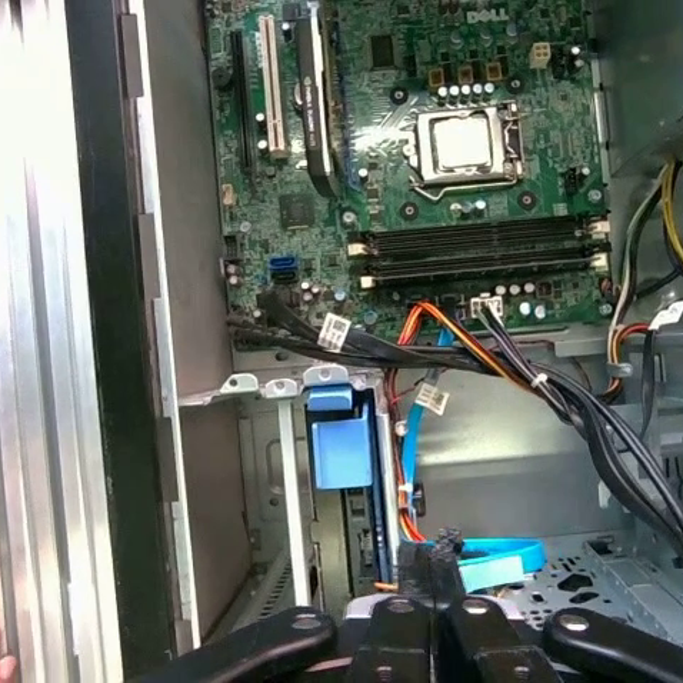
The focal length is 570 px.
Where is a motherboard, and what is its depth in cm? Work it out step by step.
Pixel: (407, 143)
Edge pixels: (218, 172), (599, 150)
Size in the image = √((599 − 218)² + (172 − 150)²) = 382 px
Physical size ≈ 24.5 cm
Distance from the camera = focal length × physical size / size in the image = 570 × 24.5 / 382 = 36.6 cm
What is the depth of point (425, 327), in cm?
35.9
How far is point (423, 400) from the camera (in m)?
0.321
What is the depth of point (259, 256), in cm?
36.0
